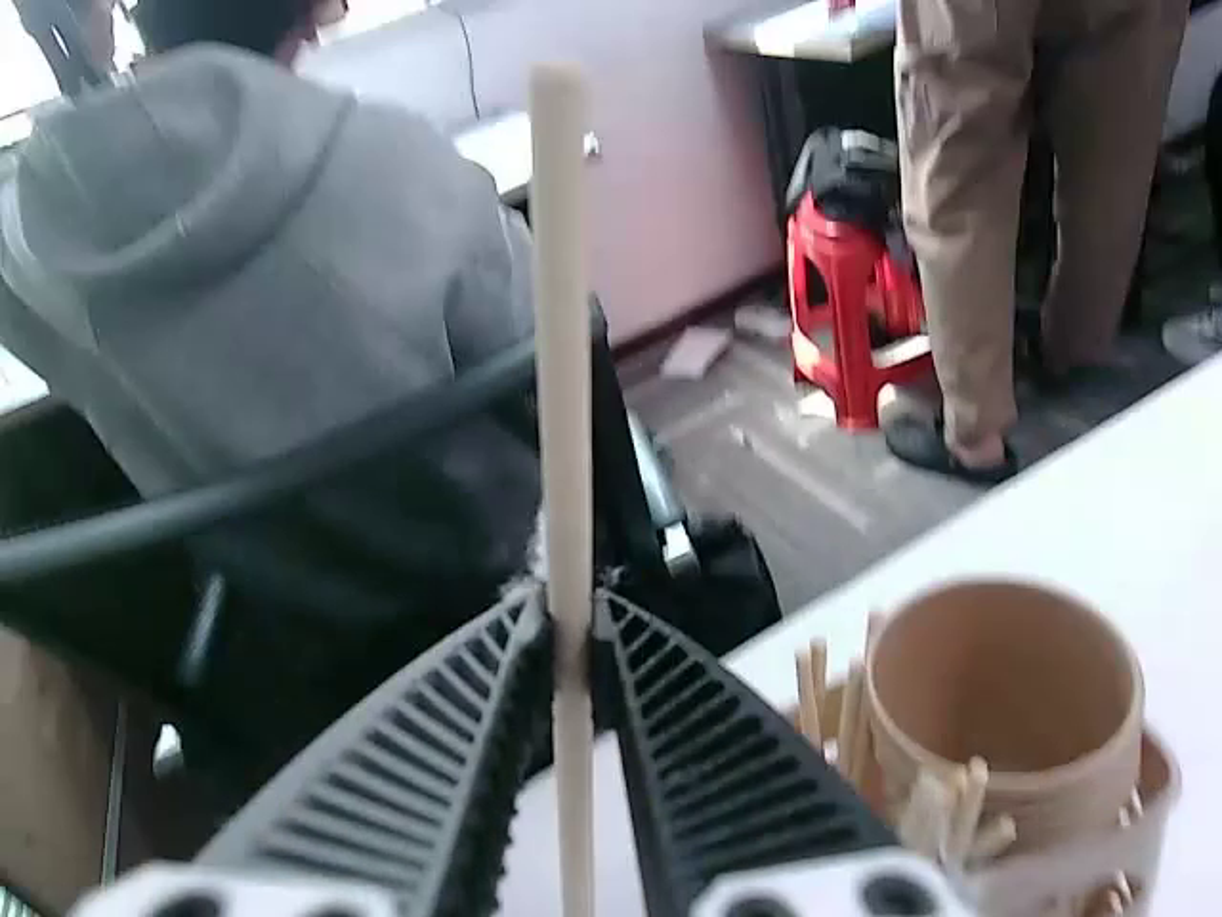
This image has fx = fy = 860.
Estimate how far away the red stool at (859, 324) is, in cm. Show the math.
Real size ≈ 43.0 cm
Endpoints: (856, 228), (864, 428)
Apparent size = √((864 - 856)² + (428 - 228)²) = 200 px
Depth = focal length · real size / apparent size = 860 · 43.0 / 200 = 184.9 cm
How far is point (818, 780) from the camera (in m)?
0.091
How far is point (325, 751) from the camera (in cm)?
9.3
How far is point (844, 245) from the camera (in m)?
1.748
